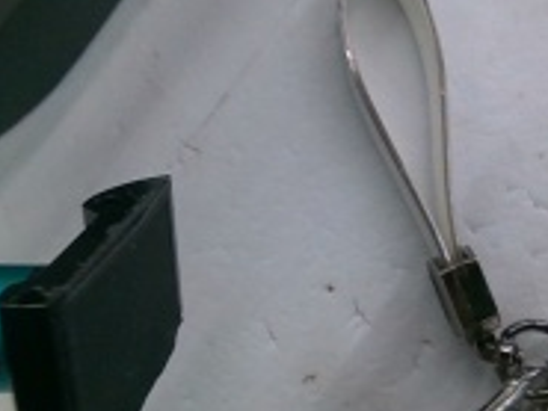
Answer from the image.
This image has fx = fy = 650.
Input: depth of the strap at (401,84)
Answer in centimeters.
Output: 15.3 cm.
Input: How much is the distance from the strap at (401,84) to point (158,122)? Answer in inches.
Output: 2.3 in.
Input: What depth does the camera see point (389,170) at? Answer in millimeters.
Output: 150 mm.
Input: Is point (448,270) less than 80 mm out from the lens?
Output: No.
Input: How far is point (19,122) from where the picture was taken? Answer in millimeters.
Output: 162 mm.
